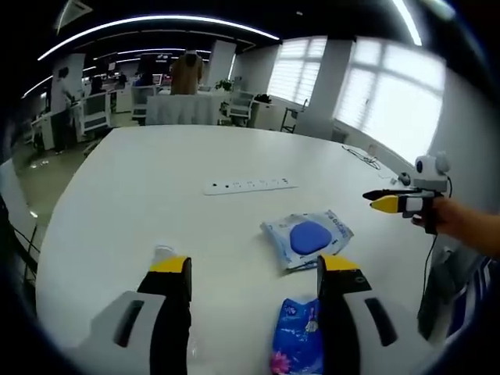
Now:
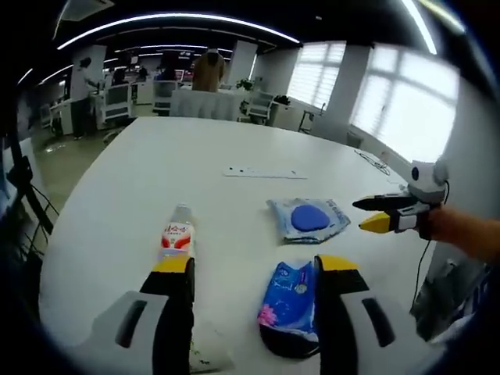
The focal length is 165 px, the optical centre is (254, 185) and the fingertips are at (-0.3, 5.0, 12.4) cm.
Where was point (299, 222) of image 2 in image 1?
[299, 244]
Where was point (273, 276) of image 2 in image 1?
[280, 315]
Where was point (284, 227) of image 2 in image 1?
[284, 255]
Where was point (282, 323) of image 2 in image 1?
[296, 369]
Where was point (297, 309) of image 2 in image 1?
[310, 351]
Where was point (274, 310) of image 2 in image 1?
[287, 356]
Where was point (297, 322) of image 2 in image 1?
[311, 366]
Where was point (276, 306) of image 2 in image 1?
[288, 350]
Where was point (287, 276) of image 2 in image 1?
[296, 315]
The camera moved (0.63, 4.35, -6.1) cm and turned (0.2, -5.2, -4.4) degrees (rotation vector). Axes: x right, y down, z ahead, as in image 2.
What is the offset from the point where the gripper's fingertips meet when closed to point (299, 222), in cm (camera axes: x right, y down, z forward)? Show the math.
In image 1: (299, 244)
Lens distortion: too large to triangulate
Depth by eye ≈ 35.7 cm
Right of the camera ≈ 10.2 cm
Down from the camera ≈ 8.3 cm
Offset = (right, down, depth) - fingertips = (10.2, 8.3, 35.7) - (-0.3, 5.0, 12.4) = (10.5, 3.3, 23.3) cm
Is that point where the fingertips would close? no
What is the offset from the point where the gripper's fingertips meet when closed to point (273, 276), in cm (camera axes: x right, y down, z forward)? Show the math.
In image 1: (280, 315)
Lens distortion: too large to triangulate
Depth by eye ≈ 23.2 cm
Right of the camera ≈ 3.1 cm
Down from the camera ≈ 14.3 cm
Offset = (right, down, depth) - fingertips = (3.1, 14.3, 23.2) - (-0.3, 5.0, 12.4) = (3.4, 9.3, 10.8) cm
Is that point where the fingertips would close? no
